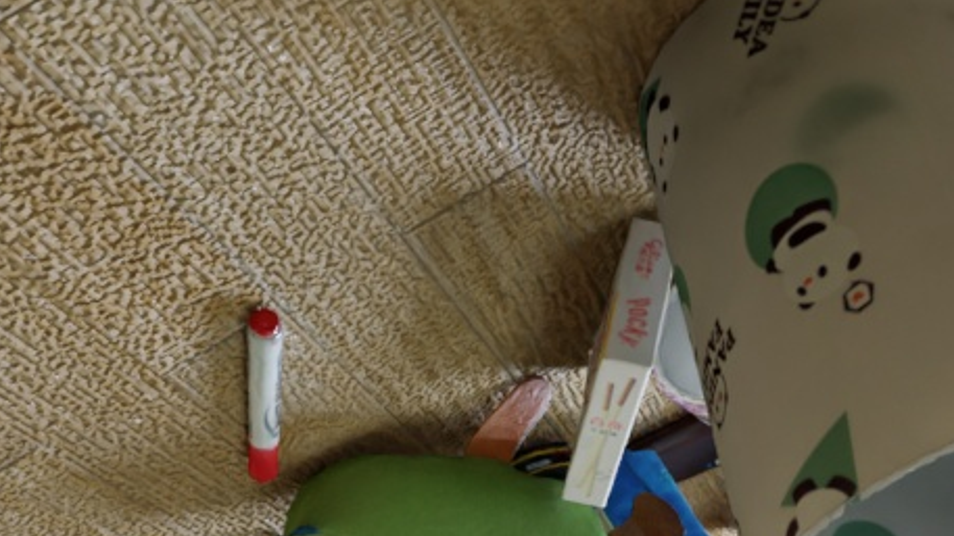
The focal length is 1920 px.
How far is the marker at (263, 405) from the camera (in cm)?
90.0
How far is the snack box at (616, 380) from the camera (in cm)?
98.6
